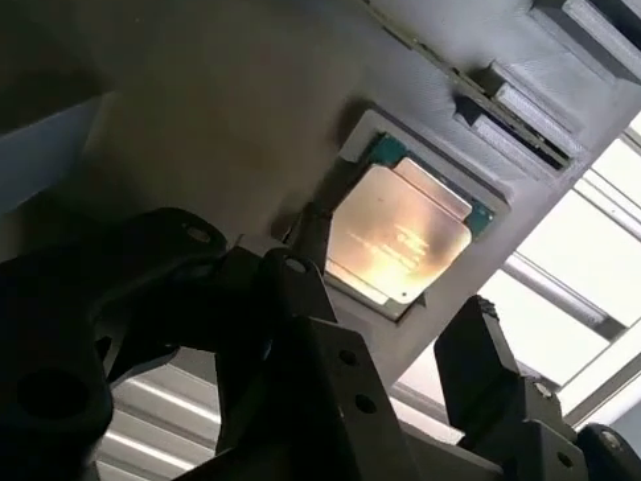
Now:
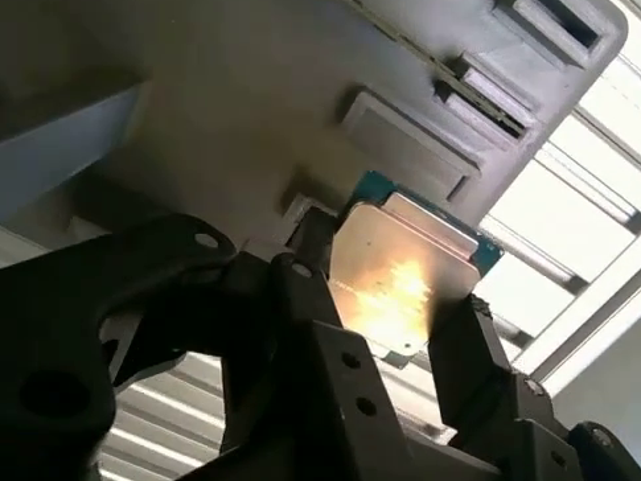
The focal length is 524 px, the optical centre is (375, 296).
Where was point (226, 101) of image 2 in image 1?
[205, 117]
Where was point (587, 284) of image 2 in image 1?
[624, 329]
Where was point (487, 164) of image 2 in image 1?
[515, 195]
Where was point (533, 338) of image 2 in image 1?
[559, 386]
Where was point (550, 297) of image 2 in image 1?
[581, 342]
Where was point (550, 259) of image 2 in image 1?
[579, 297]
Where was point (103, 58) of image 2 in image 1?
[54, 65]
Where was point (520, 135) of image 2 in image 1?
[562, 166]
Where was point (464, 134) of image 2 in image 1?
[490, 159]
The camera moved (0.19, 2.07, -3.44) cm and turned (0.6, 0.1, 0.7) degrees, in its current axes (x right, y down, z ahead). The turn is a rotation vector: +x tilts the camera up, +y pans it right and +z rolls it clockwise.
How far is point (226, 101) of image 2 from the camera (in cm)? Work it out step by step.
In image 1: (205, 117)
Lens distortion: small
Corrected for the turn = (205, 117) rotated by (-0.6, -0.1, -0.7) degrees = (202, 125)
Parallax in x = 202 − 226 = -24 px
Pixels from centre = 202 − 375 = -173 px
Depth = (focal length × move right − pixels from centre × move ahead) ÷ parallax = (524 × 0.19 − (-173) × (-3.44)) ÷ (-24) = (99.56 − 595.12) ÷ (-24) = -495.56 ÷ (-24) = 20.6 cm
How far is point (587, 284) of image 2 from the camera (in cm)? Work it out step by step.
In image 1: (624, 329)
Lens distortion: small
Corrected for the turn = (624, 329) rotated by (-0.6, -0.1, -0.7) degrees = (623, 331)
Parallax in y = 331 − 284 = 47 px
Pixels from centre = 331 − 296 = 35 px
Depth = (focal length × move down − pixels from centre × move ahead) ÷ parallax = (524 × 2.07 − 35 × (-3.44)) ÷ 47 = (1084.68 − (-120.4)) ÷ 47 = 1205.08 ÷ 47 = 25.6 cm
